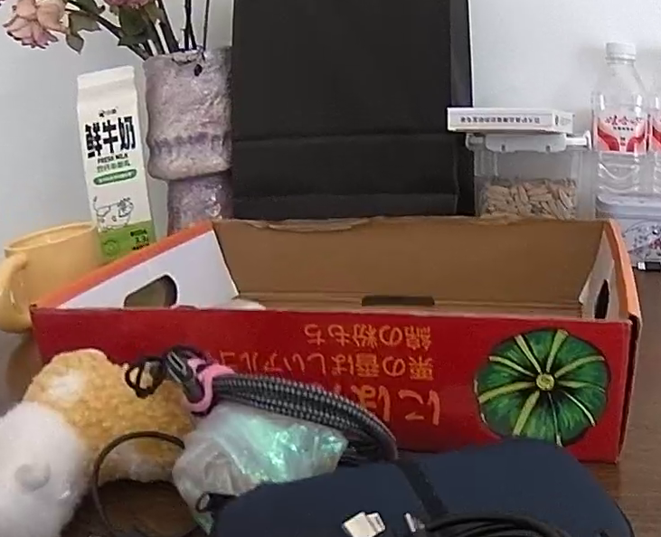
A string stretched from the surface at (505, 234) to the surface at (467, 211) would measure 8.2 inches.
In camera coordinates, the surface at (350, 67) has a depth of 27.0 inches.
Of the surface at (505, 234) and the surface at (467, 211), the one sitting further away is the surface at (467, 211).
In this image, the depth of the surface at (386, 246) is roughly 20.7 inches.
